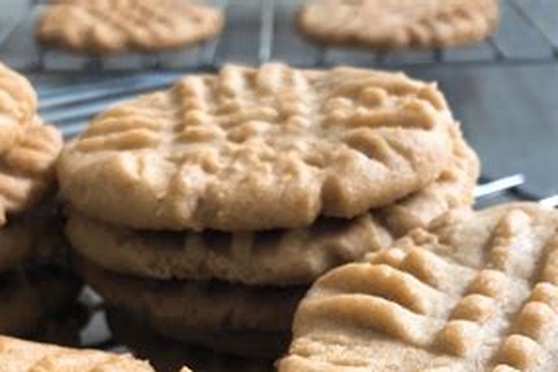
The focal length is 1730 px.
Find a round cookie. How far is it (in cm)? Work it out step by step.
Location: (271, 245)
Edges: (79, 253), (470, 202)
Span in pixels = √((470 - 79)² + (253 - 202)²) = 394 px
Real span ≈ 6.8 cm
Distance from the camera = focal length · real span / span in pixels = 1730 · 6.8 / 394 = 29.9 cm
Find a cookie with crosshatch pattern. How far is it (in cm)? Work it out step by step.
Location: (261, 149)
Edges: (57, 173), (453, 126)
Span in pixels = √((453 - 57)² + (173 - 126)²) = 399 px
Real span ≈ 6.9 cm
Distance from the camera = focal length · real span / span in pixels = 1730 · 6.9 / 399 = 29.9 cm
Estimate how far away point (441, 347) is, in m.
0.265
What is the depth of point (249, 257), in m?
0.293
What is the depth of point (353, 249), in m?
0.295
